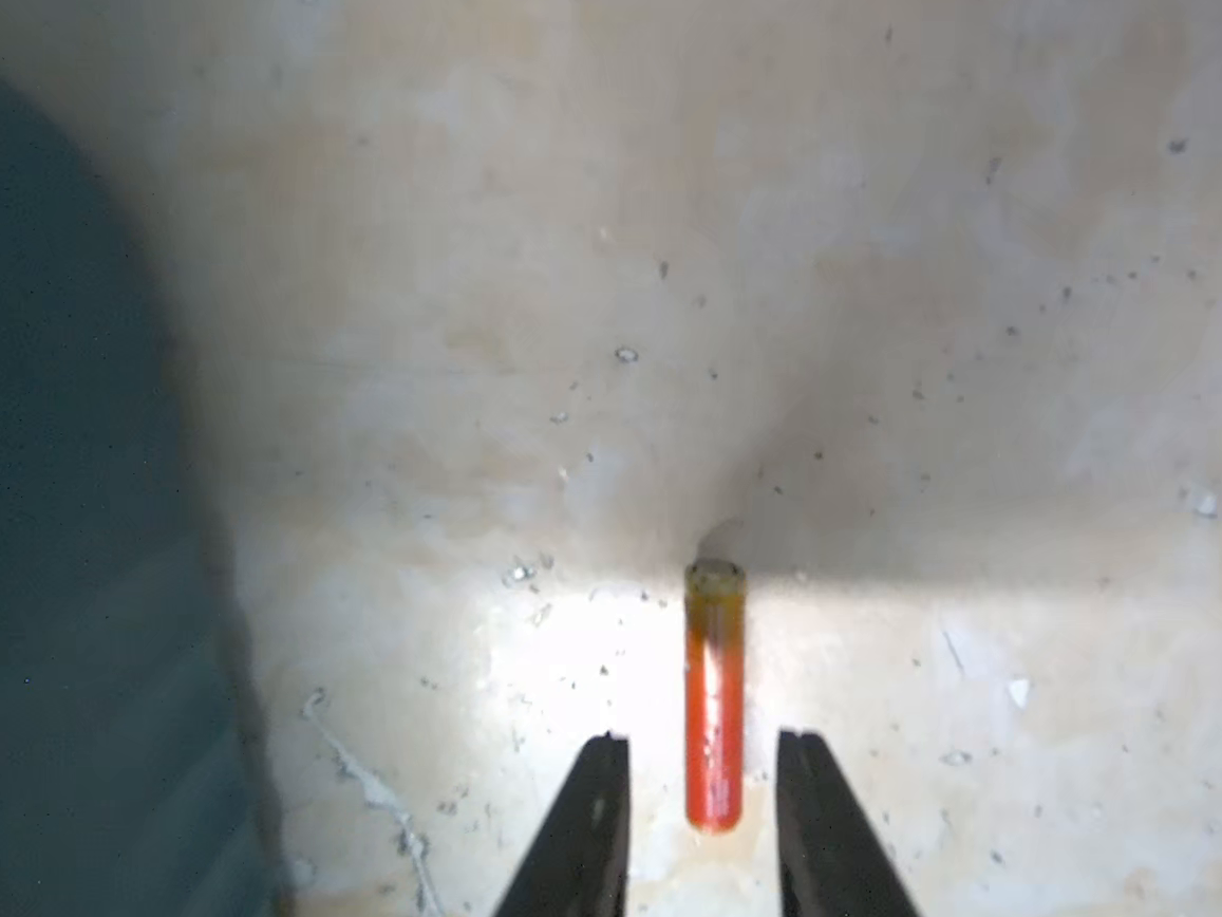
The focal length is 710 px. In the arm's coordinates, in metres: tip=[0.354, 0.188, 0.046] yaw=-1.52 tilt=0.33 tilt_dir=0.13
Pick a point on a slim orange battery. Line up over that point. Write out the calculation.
Slim orange battery: pixel (717, 585)
Where the gripper would land: (676, 683)
Offset right in the picture: about 0.006 m
Offset up in the picture: about 0.017 m
Picture right, in the arm's axes = (cos(yaw), sin(yaw)) = (cos(-1.52), sin(-1.52)) = (0.051, -0.999)
Picture up, in the arm's axes = (-sin(yaw), cos(yaw)) = (0.999, 0.051)
Move = offset right * picture right + offset up * picture up = 0.006 * (0.051, -0.999) + 0.017 * (0.999, 0.051) = (0.017, -0.005) m
Target = tip + move = (0.354, 0.188) + (0.017, -0.005) = (0.371, 0.183) m
Length of the move = sqrt(0.017^2 + (-0.005)^2) = 0.018 m
Already lined up (within 0.02 m)? 0.018 < 0.02, so yes
